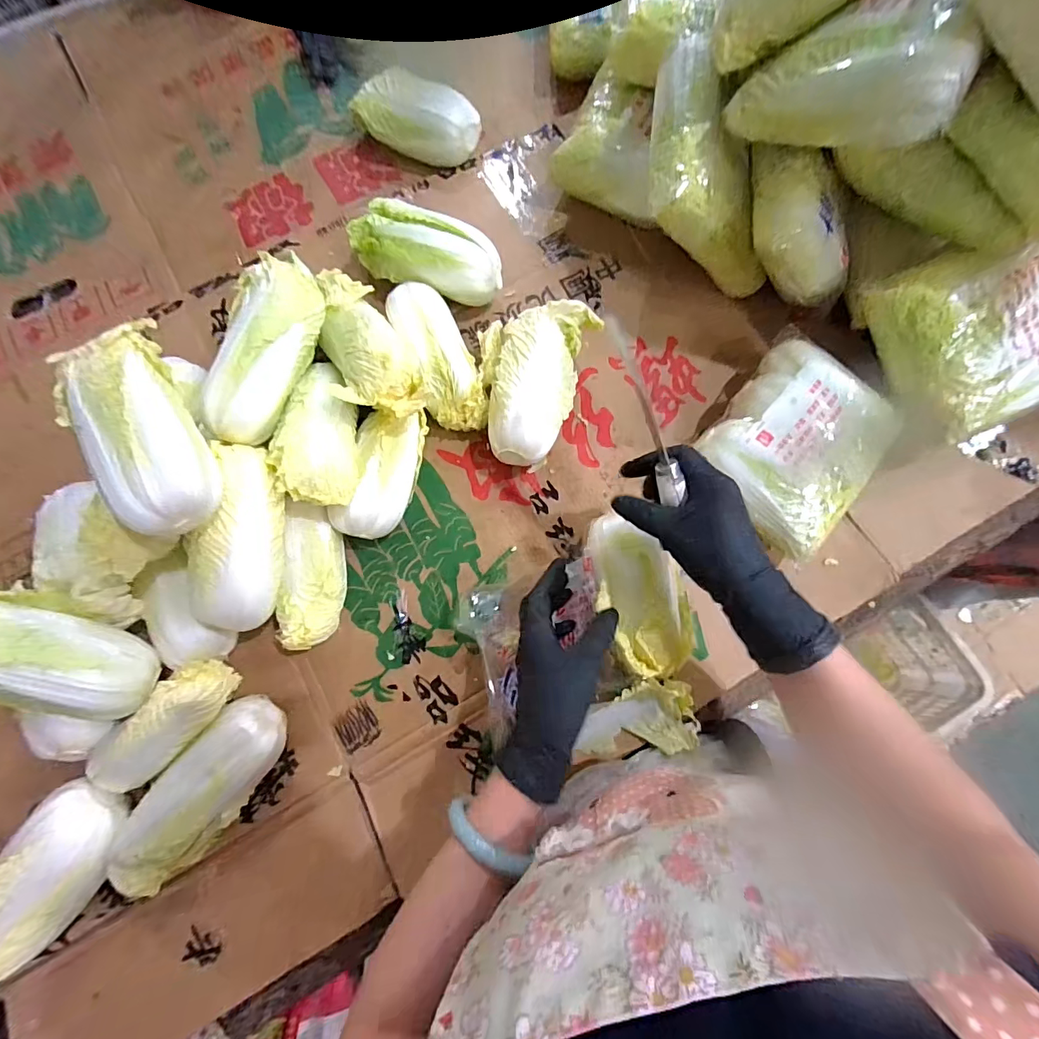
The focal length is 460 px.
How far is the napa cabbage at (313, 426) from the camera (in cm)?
41.2
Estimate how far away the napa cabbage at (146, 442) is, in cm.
33.6
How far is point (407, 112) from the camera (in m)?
0.53
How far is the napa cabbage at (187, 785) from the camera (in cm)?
39.7
